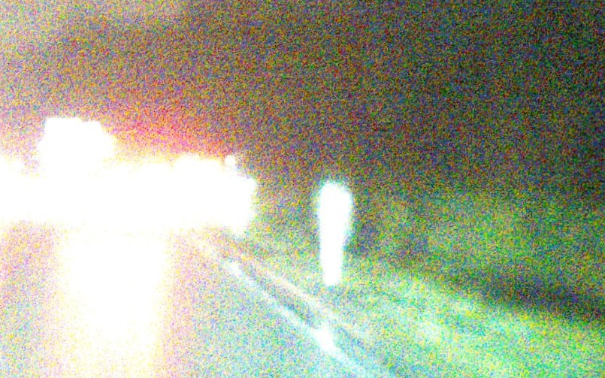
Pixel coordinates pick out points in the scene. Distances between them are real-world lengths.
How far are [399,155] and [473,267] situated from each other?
13460mm

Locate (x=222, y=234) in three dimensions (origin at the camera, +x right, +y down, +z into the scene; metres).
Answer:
(-1.81, 0.99, 27.58)

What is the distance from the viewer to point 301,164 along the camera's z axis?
136 ft

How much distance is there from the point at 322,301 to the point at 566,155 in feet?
31.2

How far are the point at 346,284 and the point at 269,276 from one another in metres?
2.43

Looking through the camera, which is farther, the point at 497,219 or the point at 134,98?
the point at 134,98

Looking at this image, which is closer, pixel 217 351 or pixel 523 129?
pixel 217 351

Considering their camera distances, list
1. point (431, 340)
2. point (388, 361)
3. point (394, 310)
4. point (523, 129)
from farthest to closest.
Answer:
point (523, 129) > point (394, 310) > point (431, 340) > point (388, 361)

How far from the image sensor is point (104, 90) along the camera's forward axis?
242 ft

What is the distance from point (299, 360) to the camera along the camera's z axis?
996 centimetres

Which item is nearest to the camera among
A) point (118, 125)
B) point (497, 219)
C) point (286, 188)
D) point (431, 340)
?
point (431, 340)

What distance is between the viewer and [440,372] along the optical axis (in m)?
9.41

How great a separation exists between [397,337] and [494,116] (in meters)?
12.9

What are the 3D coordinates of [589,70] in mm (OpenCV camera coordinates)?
(5857, -2336, 25732)

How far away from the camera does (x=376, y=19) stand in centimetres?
3471

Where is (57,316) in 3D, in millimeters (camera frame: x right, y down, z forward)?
(-2457, 1218, 12043)

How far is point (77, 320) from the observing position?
1150 centimetres

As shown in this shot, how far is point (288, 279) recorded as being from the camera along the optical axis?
16.3 m

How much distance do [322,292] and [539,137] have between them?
9.16m

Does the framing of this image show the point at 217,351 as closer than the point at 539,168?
Yes

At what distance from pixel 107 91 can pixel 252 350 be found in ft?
214

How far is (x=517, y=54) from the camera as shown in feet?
116

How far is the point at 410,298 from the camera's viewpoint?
13745 mm
